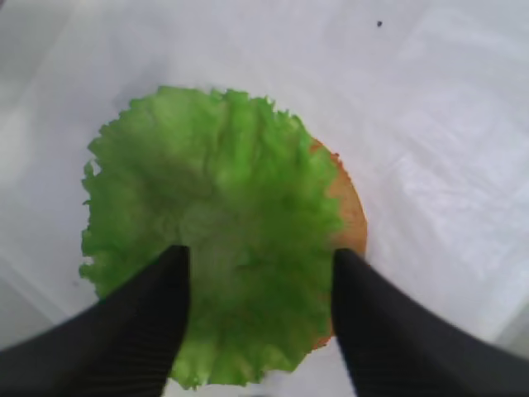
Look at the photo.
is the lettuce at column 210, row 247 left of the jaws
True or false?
true

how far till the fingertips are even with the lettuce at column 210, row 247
0.031m

